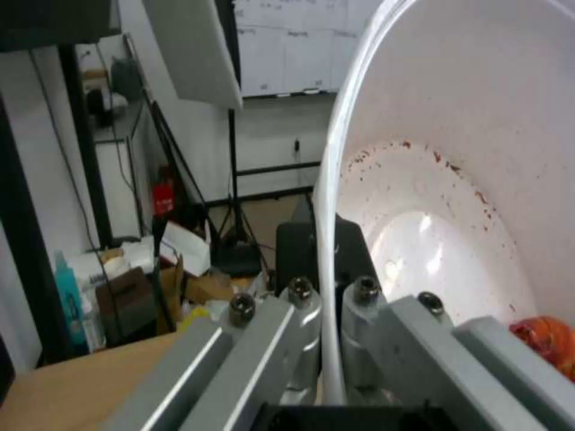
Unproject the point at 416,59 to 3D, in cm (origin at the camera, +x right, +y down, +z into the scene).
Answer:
(8.1, -7.5, 18.1)

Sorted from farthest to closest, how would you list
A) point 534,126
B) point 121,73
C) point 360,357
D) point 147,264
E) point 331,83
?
point 331,83 → point 121,73 → point 147,264 → point 534,126 → point 360,357

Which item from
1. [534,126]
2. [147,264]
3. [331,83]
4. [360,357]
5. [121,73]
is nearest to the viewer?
[360,357]

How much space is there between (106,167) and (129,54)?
1192 mm

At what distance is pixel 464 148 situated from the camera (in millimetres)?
216

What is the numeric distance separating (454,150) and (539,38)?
6.7 centimetres

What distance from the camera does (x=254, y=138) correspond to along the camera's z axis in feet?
9.625

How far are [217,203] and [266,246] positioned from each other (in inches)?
31.23

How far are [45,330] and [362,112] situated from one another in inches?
30.76

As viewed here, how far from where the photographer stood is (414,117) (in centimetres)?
20.8

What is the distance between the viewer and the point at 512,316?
20.4 cm

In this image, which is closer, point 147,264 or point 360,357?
point 360,357

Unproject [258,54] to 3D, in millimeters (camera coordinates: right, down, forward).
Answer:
(-255, -1075, 2541)

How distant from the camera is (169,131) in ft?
8.154

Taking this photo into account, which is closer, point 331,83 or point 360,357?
point 360,357

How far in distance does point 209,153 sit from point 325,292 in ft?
9.374

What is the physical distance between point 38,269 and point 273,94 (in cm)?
229.0

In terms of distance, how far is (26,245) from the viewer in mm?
580

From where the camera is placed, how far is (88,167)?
1065mm

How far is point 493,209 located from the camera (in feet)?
0.719

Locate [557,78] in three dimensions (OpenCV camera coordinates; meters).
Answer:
(0.166, -0.064, 0.177)

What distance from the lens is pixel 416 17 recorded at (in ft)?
0.522

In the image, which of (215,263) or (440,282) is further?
(215,263)
